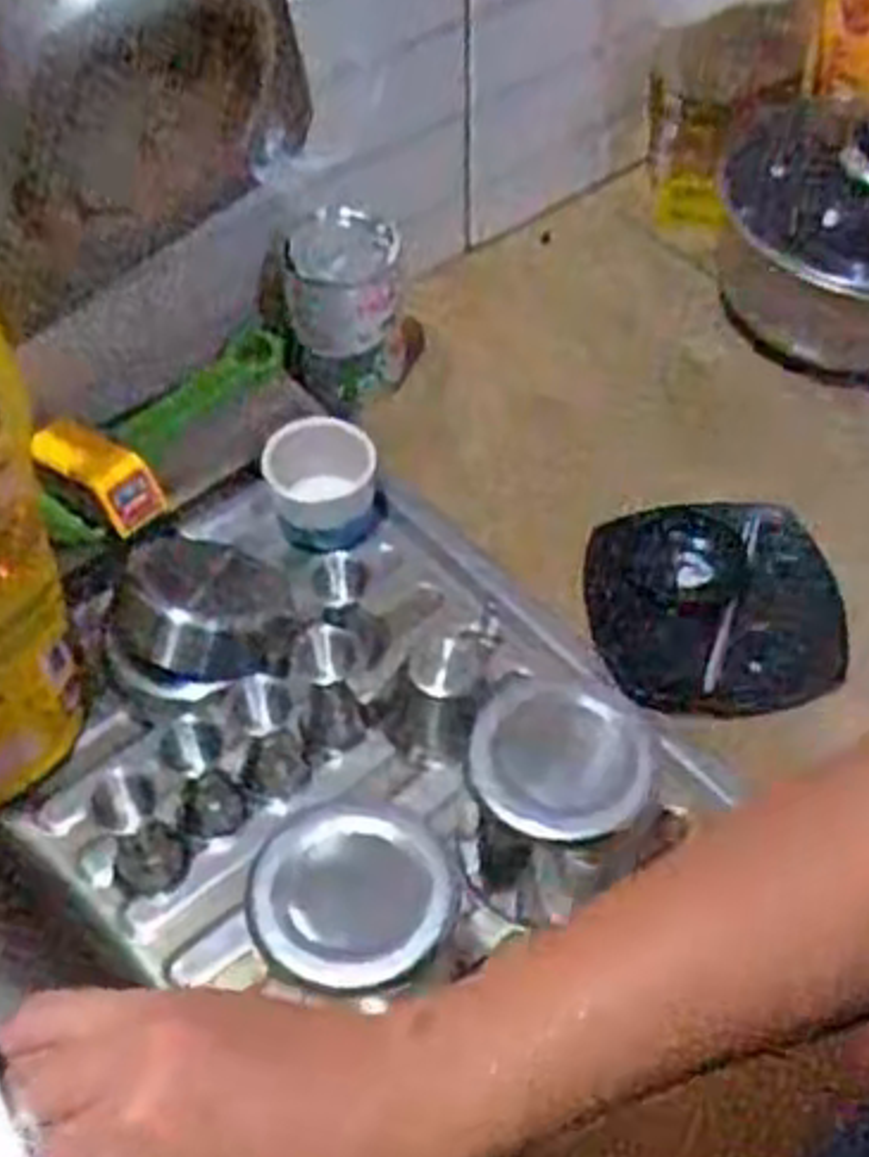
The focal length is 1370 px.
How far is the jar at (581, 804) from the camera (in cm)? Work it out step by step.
Endpoints: (539, 678), (539, 930)
Physical span ≈ 12.7 cm
Span in the image = 930 - 678 = 252 px
Depth = focal length * physical span / span in the image = 1370 * 12.7 / 252 = 69.0 cm
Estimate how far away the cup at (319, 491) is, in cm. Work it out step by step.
Endpoints: (319, 414), (319, 551)
Physical span ≈ 8.4 cm
Span in the image = 551 - 414 = 137 px
Depth = focal length * physical span / span in the image = 1370 * 8.4 / 137 = 84.0 cm
